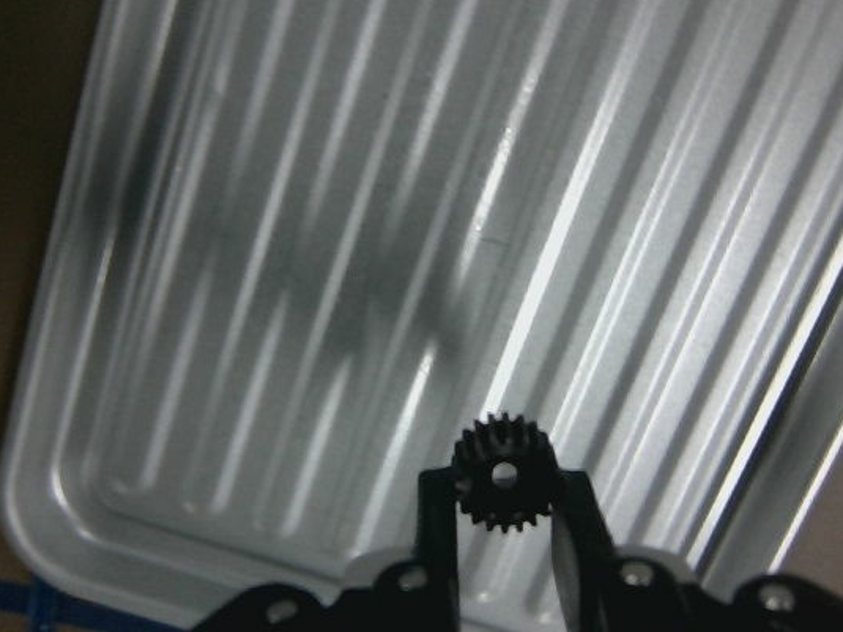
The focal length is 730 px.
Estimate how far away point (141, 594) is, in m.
0.20
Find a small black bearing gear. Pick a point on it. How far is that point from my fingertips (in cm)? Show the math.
Where the fingertips would meet: pixel (503, 517), depth ≈ 16.0 cm
Small black bearing gear: pixel (506, 473), depth ≈ 15.0 cm
Forward = object depth - fingertip depth = 15.0 - 16.0 = -1.0 cm
Right of the fingertips ≈ 0.0 cm
Down from the fingertips ≈ -1.3 cm
Total distance = √(forward² + right² + down²) = √((-1.0)² + 0.0² + (-1.3)²) = 1.6 cm
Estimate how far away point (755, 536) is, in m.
0.20
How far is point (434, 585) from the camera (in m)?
0.11
